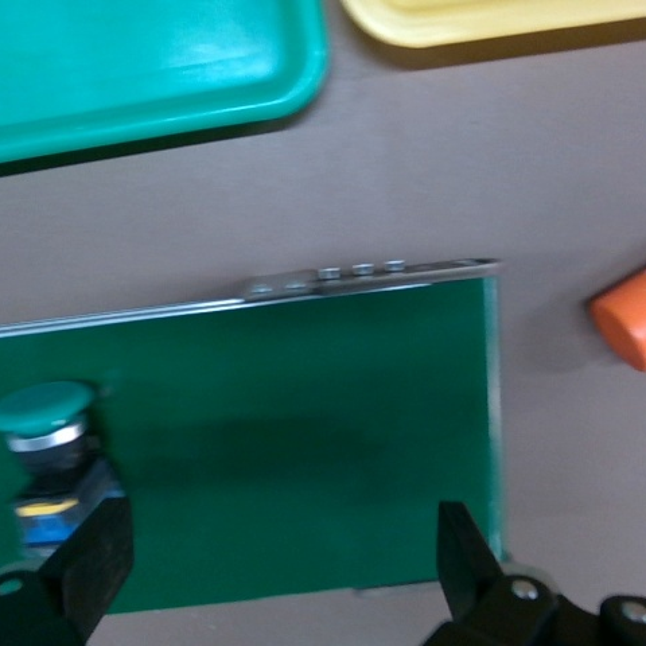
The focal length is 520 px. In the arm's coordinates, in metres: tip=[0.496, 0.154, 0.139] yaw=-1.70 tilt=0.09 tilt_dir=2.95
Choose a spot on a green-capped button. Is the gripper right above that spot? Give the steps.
Green-capped button: at (34, 411)
Going straight down, the gripper lands at: (298, 423)
Offset right in the picture ≈ -0.111 m
Offset up in the picture ≈ 0.014 m
Picture right, in the arm's axes = (cos(yaw), sin(yaw)) = (cos(-1.70), sin(-1.70)) = (-0.129, -0.992)
Picture up, in the arm's axes = (-sin(yaw), cos(yaw)) = (0.992, -0.129)
Move = offset right × picture right + offset up × picture up = -0.111 × (-0.129, -0.992) + 0.014 × (0.992, -0.129) = (0.028, 0.108) m
Target = tip + move = (0.496, 0.154) + (0.028, 0.108) = (0.524, 0.262) m
Distance to move = √(0.028² + 0.108²) = 0.112 m
Lined up (within 0.02 m)? 0.112 ≥ 0.02, so no
